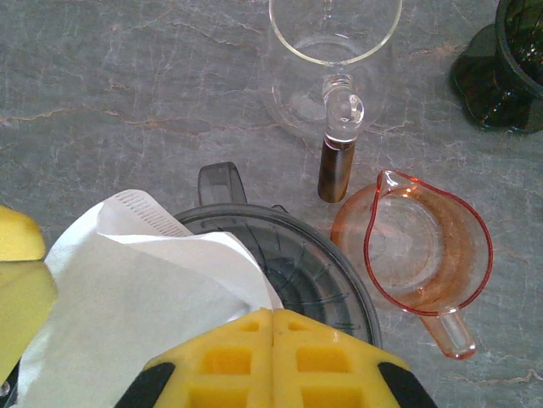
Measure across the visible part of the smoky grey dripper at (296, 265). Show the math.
Physical span ~ 8.8 cm
Edge pixels: (197, 185), (380, 332)
Span in the image = sqrt((380 - 197)**2 + (332 - 185)**2) = 235 px
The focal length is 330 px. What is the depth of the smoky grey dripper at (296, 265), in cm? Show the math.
Distance from the camera = focal length * physical span / span in the image = 330 * 8.8 / 235 = 12.4 cm
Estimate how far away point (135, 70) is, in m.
0.32
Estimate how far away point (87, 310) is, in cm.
10.7
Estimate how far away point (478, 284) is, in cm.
19.4
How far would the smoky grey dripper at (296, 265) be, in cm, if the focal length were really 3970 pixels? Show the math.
Distance from the camera = focal length * physical span / span in the image = 3970 * 8.8 / 235 = 148.7 cm
